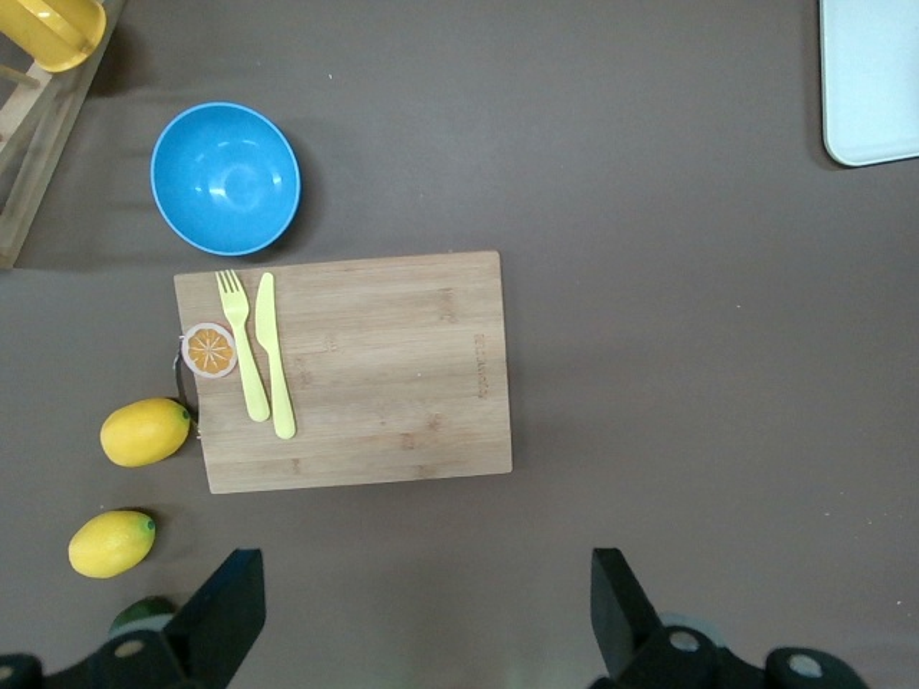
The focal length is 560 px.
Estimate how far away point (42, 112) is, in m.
0.509
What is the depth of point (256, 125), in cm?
50.8
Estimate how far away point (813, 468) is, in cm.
62.7
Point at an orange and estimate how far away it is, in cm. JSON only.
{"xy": [208, 348], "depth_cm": 56.5}
